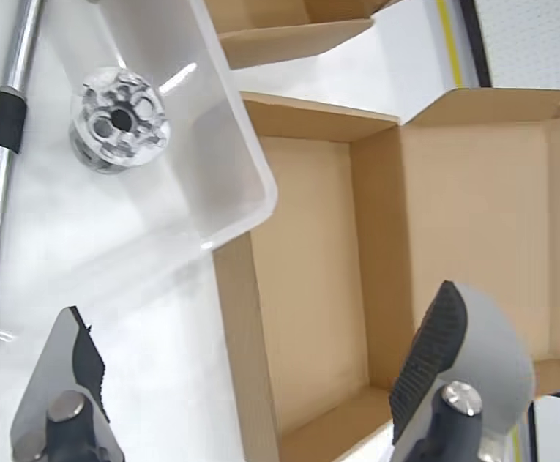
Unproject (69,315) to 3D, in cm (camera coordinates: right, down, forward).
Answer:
(-6.4, 2.6, 10.3)

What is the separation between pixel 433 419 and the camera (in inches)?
2.75

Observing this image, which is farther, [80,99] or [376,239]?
[376,239]

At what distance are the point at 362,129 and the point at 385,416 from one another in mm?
296

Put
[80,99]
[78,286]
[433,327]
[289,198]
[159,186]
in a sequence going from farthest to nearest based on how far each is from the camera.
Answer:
[289,198] → [159,186] → [78,286] → [80,99] → [433,327]

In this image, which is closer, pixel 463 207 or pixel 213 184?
pixel 213 184

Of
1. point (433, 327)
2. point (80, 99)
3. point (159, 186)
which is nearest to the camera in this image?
point (433, 327)

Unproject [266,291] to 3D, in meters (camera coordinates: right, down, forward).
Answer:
(-0.014, 0.062, 0.340)

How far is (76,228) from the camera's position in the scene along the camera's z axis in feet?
0.774

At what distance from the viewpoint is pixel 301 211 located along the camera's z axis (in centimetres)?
37.3

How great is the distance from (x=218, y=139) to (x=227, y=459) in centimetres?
27.3

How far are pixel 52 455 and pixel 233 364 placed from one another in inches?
9.61

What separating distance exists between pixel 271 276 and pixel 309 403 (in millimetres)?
144

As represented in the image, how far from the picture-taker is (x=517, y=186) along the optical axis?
40.1 cm

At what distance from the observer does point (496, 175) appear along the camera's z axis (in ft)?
1.292

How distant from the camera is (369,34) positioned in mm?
455

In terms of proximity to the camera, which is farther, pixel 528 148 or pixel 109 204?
pixel 528 148

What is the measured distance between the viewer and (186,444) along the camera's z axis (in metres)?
0.273

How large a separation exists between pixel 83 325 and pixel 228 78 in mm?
166

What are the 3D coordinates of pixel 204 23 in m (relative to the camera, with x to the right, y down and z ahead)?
(-0.044, -0.119, 0.211)

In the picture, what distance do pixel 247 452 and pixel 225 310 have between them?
0.436ft

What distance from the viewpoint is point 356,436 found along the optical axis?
31.5 centimetres

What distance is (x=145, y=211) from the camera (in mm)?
266
